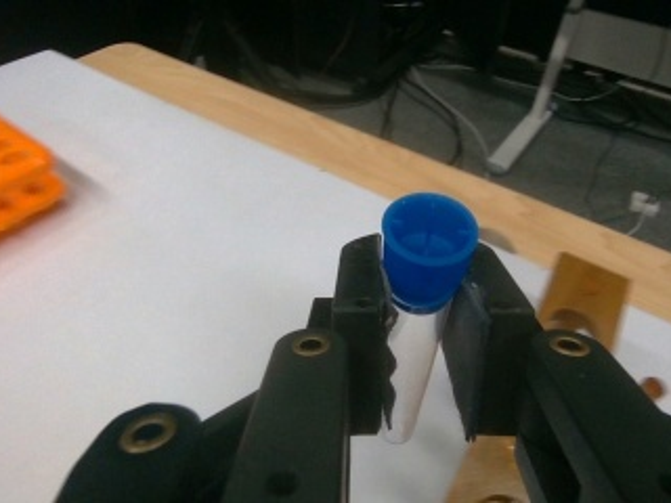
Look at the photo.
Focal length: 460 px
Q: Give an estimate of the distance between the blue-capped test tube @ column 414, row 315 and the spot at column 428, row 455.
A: 18.2cm
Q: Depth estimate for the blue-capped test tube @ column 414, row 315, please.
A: 8.7cm
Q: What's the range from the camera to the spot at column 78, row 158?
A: 41.6cm
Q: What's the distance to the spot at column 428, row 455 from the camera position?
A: 23.8cm
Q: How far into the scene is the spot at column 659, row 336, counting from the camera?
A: 28.4cm
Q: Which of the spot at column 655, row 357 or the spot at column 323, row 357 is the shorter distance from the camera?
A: the spot at column 323, row 357
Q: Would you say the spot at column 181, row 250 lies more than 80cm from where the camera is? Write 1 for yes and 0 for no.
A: 0
